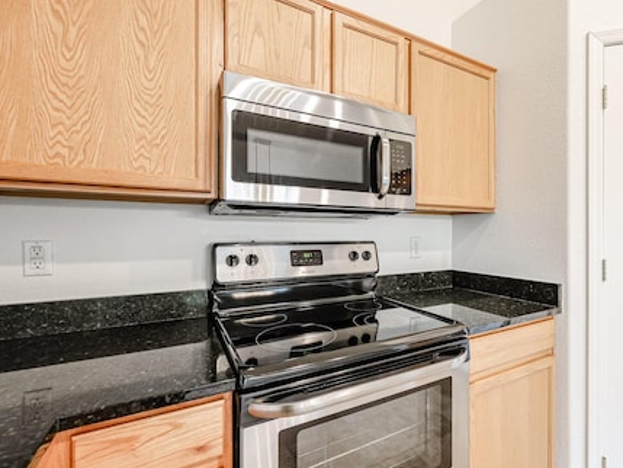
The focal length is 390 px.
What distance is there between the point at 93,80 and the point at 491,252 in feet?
6.36

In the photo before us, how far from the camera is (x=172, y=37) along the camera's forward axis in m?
1.30

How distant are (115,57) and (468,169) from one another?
158 cm

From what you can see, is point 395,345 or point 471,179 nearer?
point 395,345

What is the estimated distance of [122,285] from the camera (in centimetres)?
155

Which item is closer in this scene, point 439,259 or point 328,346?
point 328,346

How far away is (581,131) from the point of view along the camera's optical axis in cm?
167

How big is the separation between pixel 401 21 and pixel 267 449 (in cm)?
224

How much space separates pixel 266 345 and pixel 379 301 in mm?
805

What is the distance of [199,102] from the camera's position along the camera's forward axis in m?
1.34

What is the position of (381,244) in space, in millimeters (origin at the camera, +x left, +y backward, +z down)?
(-400, -2112, 61)

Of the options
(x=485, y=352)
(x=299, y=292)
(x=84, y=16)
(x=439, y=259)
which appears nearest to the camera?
(x=84, y=16)

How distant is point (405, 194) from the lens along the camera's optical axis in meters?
1.68

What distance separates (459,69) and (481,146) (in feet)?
1.36

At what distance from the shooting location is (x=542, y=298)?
5.86ft

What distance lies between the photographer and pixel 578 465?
1650 millimetres

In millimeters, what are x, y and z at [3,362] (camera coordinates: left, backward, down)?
(828, -1173, 352)

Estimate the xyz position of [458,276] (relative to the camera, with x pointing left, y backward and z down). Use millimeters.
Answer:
(-919, -2289, 266)

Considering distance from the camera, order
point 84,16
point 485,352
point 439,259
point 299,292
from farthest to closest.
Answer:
point 439,259
point 299,292
point 485,352
point 84,16

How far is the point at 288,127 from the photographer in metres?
1.42

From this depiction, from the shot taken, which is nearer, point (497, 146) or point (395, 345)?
point (395, 345)

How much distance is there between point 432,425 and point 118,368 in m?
1.04

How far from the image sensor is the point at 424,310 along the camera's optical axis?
168 cm
